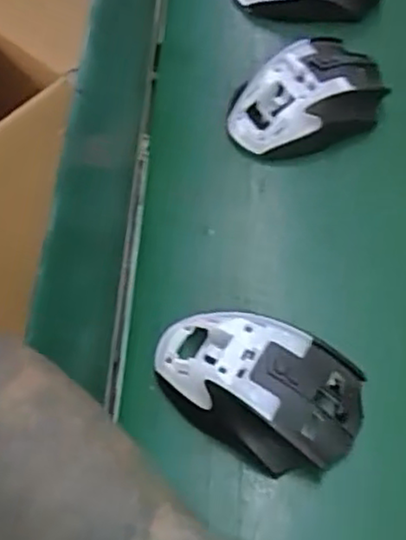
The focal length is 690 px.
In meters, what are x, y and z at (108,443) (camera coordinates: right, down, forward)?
(-0.042, 0.078, 0.303)

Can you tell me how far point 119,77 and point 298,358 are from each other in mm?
264

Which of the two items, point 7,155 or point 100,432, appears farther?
point 7,155

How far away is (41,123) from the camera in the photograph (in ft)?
2.114

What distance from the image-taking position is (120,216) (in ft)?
1.479

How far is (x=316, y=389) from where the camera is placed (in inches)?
14.31

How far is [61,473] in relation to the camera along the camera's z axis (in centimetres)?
28.3

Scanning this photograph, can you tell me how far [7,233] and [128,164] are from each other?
237mm

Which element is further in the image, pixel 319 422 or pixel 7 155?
pixel 7 155

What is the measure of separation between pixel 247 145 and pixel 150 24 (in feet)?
0.484

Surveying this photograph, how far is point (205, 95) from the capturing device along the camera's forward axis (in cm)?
51.7

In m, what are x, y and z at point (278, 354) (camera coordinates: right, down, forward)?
(0.040, 0.045, 0.359)

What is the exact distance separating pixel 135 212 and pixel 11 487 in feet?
0.733

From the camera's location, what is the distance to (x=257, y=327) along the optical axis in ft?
1.217

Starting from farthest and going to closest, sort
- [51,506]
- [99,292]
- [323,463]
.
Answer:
[99,292]
[323,463]
[51,506]

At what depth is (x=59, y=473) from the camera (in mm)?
283

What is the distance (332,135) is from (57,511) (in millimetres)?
312

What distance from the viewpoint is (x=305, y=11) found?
1.763 ft

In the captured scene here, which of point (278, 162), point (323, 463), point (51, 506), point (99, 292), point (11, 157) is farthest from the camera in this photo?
point (11, 157)

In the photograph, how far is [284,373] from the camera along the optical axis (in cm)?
35.0

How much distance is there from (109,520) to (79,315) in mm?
160

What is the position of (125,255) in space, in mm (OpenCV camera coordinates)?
(-49, -9, 440)

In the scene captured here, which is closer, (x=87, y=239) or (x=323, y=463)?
(x=323, y=463)
